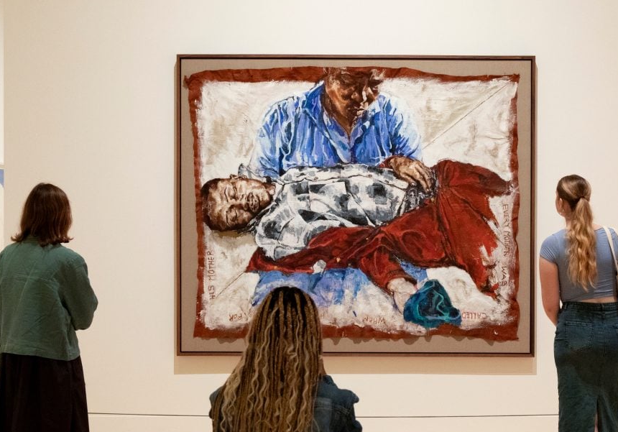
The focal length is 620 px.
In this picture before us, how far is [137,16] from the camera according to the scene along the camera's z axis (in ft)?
14.3

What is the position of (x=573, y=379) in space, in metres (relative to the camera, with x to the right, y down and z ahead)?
(1.25, 0.77, 2.91)

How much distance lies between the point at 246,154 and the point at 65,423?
2.07 metres

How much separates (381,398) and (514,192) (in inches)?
66.4

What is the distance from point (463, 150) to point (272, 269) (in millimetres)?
1538

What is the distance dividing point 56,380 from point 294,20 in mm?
2757

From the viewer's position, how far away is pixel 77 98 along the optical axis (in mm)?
4387

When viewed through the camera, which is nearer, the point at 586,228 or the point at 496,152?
the point at 586,228

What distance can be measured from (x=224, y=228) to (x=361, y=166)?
40.5 inches

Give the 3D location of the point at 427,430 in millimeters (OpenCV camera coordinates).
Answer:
(825, 1485, 4302)

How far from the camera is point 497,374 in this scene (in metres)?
4.30

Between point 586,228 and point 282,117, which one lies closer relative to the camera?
point 586,228

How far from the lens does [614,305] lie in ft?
9.43

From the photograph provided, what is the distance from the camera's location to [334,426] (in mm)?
1858

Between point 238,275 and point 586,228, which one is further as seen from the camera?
point 238,275

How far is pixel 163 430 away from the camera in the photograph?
4.37 meters

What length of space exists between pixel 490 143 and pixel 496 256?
0.77 metres

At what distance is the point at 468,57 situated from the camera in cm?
424

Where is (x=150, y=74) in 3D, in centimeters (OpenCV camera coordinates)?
(-110, -98, 436)

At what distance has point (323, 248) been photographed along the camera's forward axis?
425 cm

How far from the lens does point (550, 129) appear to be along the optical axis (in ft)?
14.0
